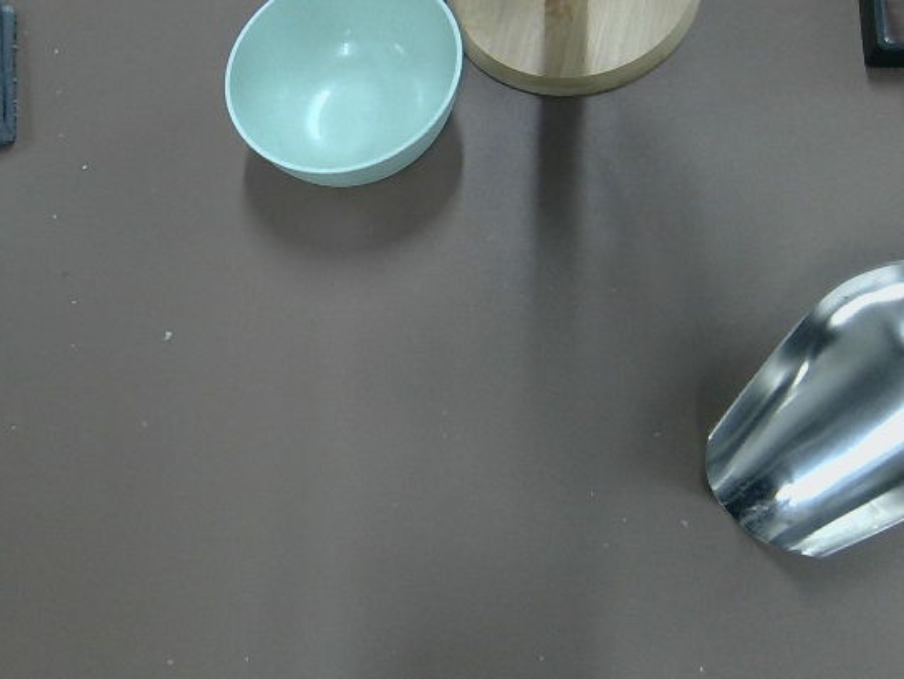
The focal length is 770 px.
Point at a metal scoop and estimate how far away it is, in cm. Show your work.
Pixel: (807, 449)
Edge pixels: (804, 317), (804, 553)
Apparent span = 553 − 317 = 236 px
Real span ≈ 10.5 cm
Distance = focal length × real span ÷ apparent span = 770 × 10.5 ÷ 236 = 34.3 cm
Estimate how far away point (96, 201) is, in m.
0.49
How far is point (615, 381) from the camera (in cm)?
39.0
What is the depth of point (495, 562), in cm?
37.5
